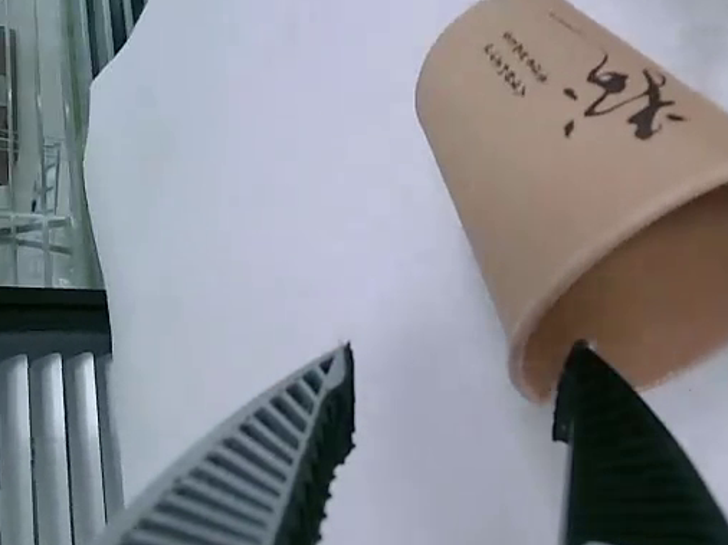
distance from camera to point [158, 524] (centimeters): 8.9
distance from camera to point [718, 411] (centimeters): 16.7
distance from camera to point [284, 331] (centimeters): 33.3
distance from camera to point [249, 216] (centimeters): 36.4
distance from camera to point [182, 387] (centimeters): 42.3
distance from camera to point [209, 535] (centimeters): 8.7
